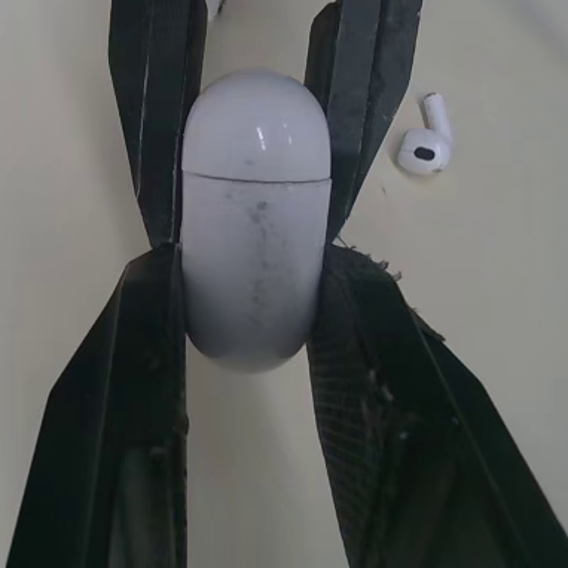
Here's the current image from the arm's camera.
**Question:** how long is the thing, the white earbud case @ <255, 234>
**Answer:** about 0.043m

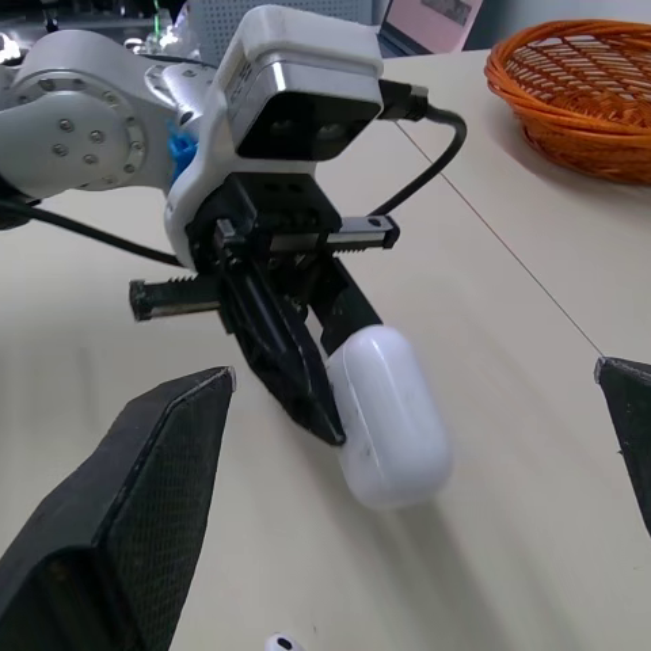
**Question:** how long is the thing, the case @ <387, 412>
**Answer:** about 0.054m

